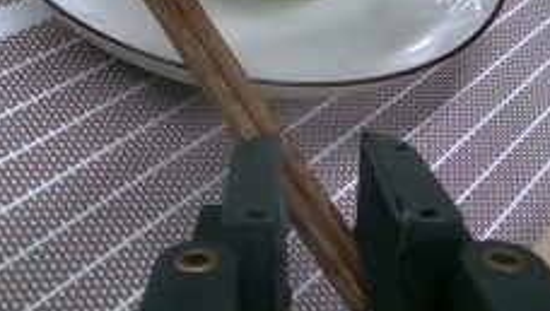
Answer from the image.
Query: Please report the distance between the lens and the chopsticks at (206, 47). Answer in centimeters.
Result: About 12.3 centimeters
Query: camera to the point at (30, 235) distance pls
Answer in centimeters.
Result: About 13.1 centimeters
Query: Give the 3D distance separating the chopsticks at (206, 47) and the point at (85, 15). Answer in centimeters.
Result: About 4.6 centimeters
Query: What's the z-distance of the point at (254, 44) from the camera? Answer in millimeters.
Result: About 167 millimeters
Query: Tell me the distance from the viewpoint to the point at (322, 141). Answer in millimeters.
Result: About 164 millimeters
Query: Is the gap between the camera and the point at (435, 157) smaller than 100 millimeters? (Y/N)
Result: N
